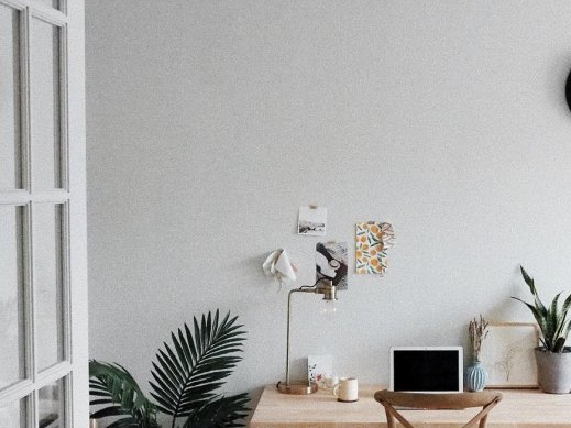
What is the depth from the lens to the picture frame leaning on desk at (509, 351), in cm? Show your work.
Opposite edges: (509, 322), (509, 388)
Actual size parallel to the image plane ~ 27.7 cm
Size in the image = 388 - 322 = 66 px
Focal length ~ 930 px
Depth = focal length * actual size / size in the image = 930 * 27.7 / 66 = 390.3 cm
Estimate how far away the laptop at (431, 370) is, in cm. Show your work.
Opposite edges: (390, 369), (463, 369)
Actual size parallel to the image plane ~ 29.9 cm
Size in the image = 463 - 390 = 73 px
Depth = focal length * actual size / size in the image = 930 * 29.9 / 73 = 380.9 cm
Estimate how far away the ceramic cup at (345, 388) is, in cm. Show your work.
Opposite edges: (347, 377), (347, 402)
Actual size parallel to the image plane ~ 9.9 cm
Size in the image = 402 - 377 = 25 px
Depth = focal length * actual size / size in the image = 930 * 9.9 / 25 = 368.3 cm
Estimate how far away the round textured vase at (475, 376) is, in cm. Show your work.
Opposite edges: (475, 360), (475, 392)
Actual size parallel to the image plane ~ 12.8 cm
Size in the image = 392 - 360 = 32 px
Depth = focal length * actual size / size in the image = 930 * 12.8 / 32 = 372.0 cm
